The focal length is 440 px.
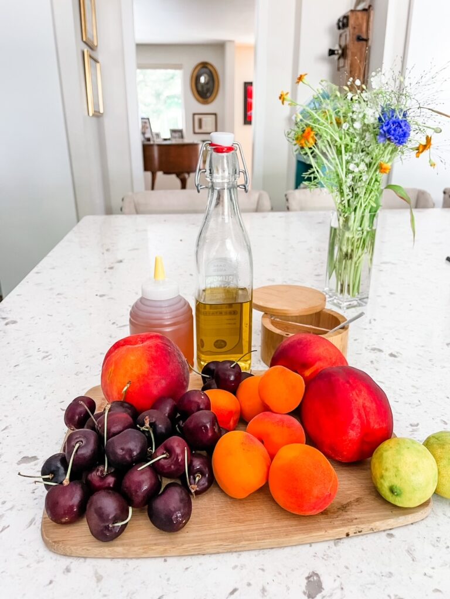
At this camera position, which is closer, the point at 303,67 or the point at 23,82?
the point at 23,82

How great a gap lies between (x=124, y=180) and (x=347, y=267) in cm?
315

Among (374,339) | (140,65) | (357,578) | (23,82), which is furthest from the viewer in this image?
(140,65)

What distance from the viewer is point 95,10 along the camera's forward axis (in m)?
3.23

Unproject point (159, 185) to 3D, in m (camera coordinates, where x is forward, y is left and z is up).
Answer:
(8.40, 1.26, 2.18)

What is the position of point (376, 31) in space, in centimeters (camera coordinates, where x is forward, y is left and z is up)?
(310, -107, 189)

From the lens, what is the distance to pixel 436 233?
1.58 meters

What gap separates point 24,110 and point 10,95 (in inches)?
4.3

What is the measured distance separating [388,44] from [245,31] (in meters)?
4.53

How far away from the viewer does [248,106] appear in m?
8.42

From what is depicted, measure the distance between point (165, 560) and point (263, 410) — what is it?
18 cm

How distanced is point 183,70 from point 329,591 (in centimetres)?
920

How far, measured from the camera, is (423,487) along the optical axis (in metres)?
0.39

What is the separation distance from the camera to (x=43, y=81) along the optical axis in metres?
2.68

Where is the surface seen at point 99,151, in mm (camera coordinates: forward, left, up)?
(3477, 992, 1172)

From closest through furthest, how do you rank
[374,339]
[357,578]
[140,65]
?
1. [357,578]
2. [374,339]
3. [140,65]

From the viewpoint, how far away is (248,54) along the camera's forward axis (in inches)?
323

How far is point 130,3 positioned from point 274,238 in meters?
2.79

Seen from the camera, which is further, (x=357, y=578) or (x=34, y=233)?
(x=34, y=233)

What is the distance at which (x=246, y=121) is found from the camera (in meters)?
8.50

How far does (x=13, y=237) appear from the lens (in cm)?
302

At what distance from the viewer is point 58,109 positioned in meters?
2.75

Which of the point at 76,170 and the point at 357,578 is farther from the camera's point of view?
the point at 76,170
